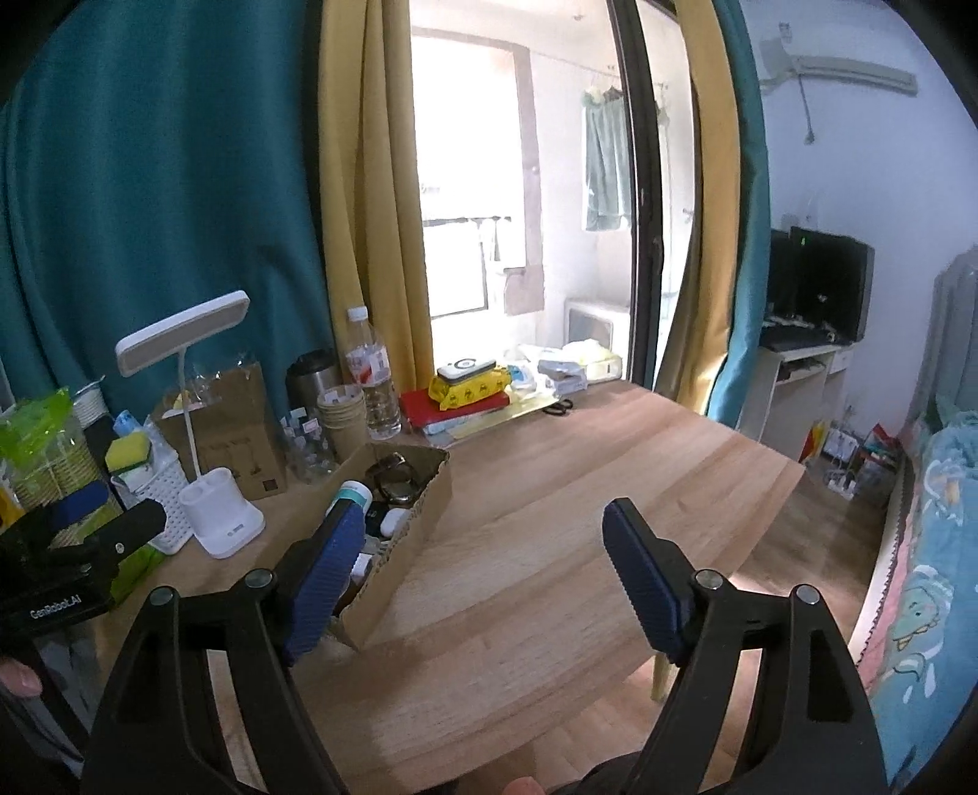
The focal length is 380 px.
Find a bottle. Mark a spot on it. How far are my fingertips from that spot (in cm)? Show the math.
Where the fingertips would meet: pixel (486, 503), depth ≈ 12.9 cm
Bottle: pixel (368, 362), depth ≈ 57.7 cm
Forward = object depth - fingertip depth = 57.7 - 12.9 = 44.8 cm
Right of the fingertips ≈ -18.4 cm
Down from the fingertips ≈ -9.5 cm
Distance = sqrt(forward^2 + right^2 + down^2) = sqrt(44.8^2 + (-18.4)^2 + (-9.5)^2) = 49.4 cm
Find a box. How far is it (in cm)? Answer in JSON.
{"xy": [236, 432], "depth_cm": 44.5}
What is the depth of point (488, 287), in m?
2.418
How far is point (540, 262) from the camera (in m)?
2.402
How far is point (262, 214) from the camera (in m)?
0.443
